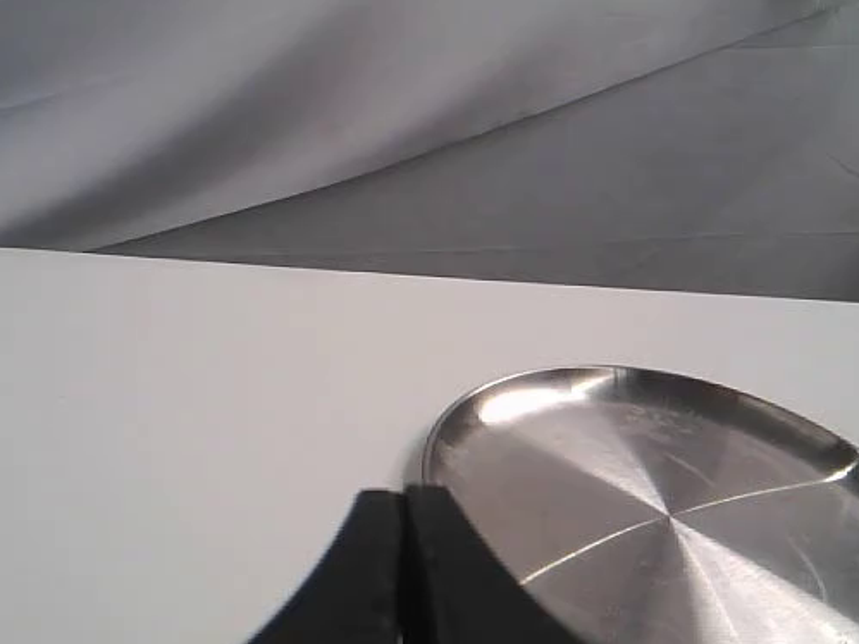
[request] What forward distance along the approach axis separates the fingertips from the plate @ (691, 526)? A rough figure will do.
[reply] 0.28 meters
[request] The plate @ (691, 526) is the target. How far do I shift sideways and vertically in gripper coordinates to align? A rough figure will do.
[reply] 0.15 meters right, 0.16 meters down
